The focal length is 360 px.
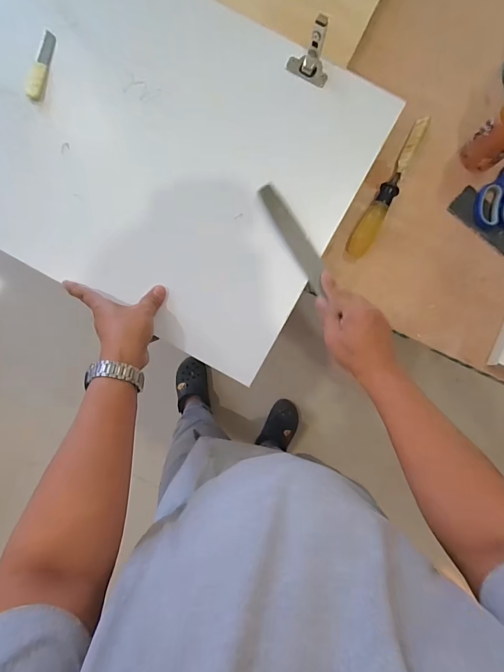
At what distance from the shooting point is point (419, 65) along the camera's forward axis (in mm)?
573

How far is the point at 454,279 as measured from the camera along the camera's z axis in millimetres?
534

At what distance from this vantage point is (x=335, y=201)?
0.574m

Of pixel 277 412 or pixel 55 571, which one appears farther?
pixel 277 412

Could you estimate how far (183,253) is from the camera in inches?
20.55

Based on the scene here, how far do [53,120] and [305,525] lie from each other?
60.7cm

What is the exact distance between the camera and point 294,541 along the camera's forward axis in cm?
26.7

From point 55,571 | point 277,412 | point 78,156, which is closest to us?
point 55,571

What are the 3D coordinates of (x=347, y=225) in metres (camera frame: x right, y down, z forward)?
(0.144, -0.167, 0.544)

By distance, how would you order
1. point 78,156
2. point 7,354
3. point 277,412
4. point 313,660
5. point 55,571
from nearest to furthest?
point 313,660 → point 55,571 → point 78,156 → point 277,412 → point 7,354

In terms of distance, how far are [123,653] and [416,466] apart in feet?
1.003

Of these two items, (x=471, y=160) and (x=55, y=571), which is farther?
(x=471, y=160)

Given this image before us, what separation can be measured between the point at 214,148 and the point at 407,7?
1.307 feet

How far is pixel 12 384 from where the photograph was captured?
5.796ft

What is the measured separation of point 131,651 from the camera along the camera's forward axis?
202mm

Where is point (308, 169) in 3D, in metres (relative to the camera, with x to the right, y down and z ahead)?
(0.089, -0.262, 0.563)

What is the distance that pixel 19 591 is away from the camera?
258 mm

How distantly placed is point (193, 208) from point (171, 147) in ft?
0.310

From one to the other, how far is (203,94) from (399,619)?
0.624 meters

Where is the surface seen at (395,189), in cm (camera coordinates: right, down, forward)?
(21.2, -21.6, 53.0)

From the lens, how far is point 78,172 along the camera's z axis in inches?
20.04

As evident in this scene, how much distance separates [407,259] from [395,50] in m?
0.341

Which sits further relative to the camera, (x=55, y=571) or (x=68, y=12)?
(x=68, y=12)
